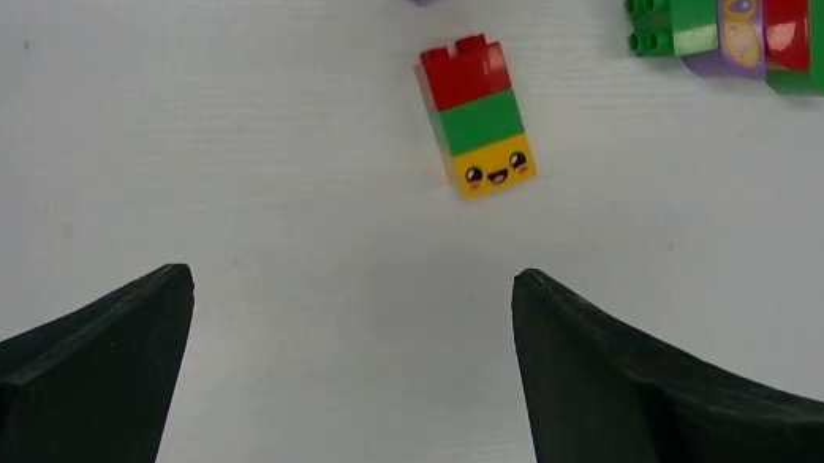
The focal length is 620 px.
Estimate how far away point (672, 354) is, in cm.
9.2
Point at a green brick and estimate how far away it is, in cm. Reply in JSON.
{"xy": [672, 11], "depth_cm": 24.3}
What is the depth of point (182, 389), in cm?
29.7
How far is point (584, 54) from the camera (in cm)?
27.4
